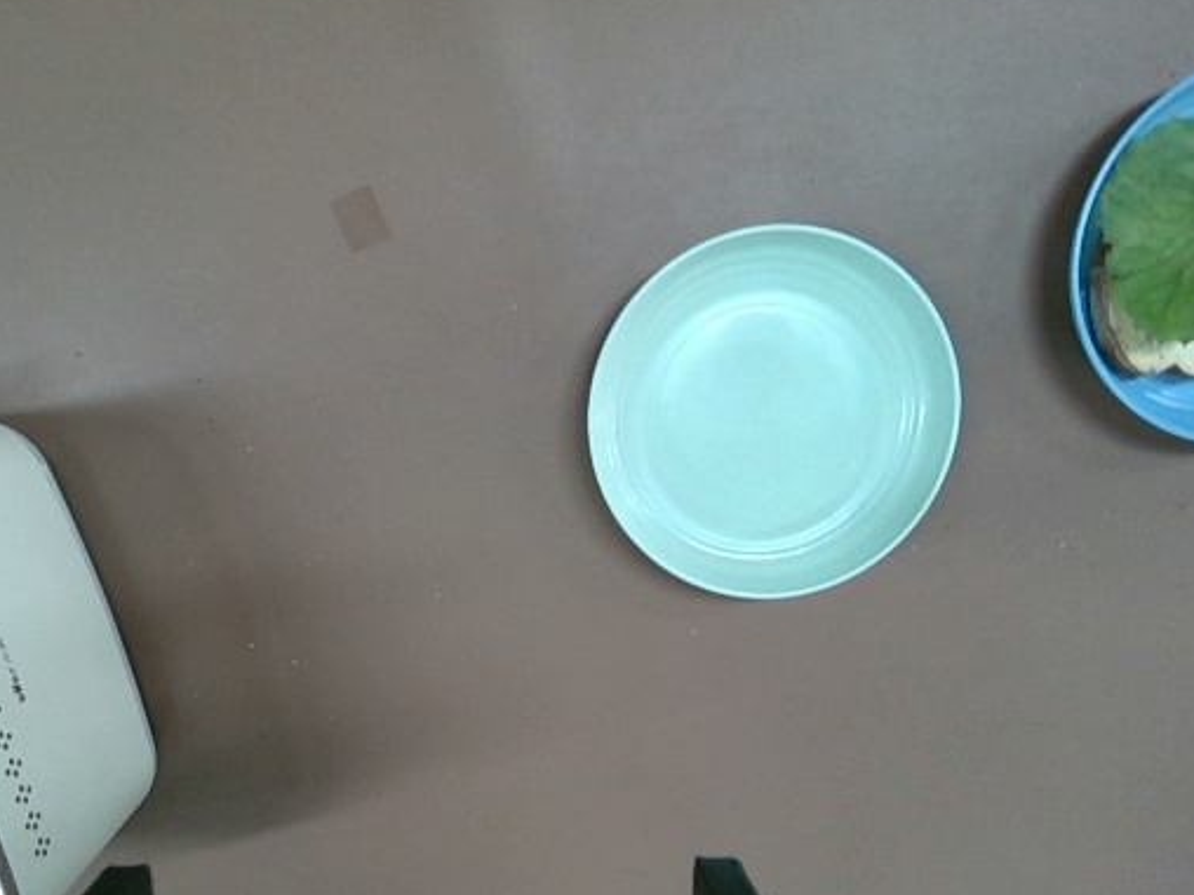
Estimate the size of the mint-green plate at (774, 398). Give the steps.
True size ≈ 20.0 cm
Edges: (639, 545), (909, 276)
Size in pixels = sqrt((909 - 639)^2 + (545 - 276)^2) = 381 px
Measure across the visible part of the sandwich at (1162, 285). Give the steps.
True size ≈ 12.4 cm
Edges: (1162, 125), (1162, 372)
Size in pixels = 372 - 125 = 247 px
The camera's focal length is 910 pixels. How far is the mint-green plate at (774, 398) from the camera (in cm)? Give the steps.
Distance from the camera = focal length * true size / size in pixels = 910 * 20.0 / 381 = 47.8 cm
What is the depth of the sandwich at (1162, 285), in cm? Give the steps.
Distance from the camera = focal length * true size / size in pixels = 910 * 12.4 / 247 = 45.7 cm
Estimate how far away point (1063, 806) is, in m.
0.552
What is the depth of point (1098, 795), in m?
0.550
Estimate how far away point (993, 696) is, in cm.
53.9
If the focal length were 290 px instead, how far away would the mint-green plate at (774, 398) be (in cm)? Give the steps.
Distance from the camera = focal length * true size / size in pixels = 290 * 20.0 / 381 = 15.2 cm
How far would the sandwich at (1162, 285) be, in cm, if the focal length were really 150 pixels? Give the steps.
Distance from the camera = focal length * true size / size in pixels = 150 * 12.4 / 247 = 7.5 cm
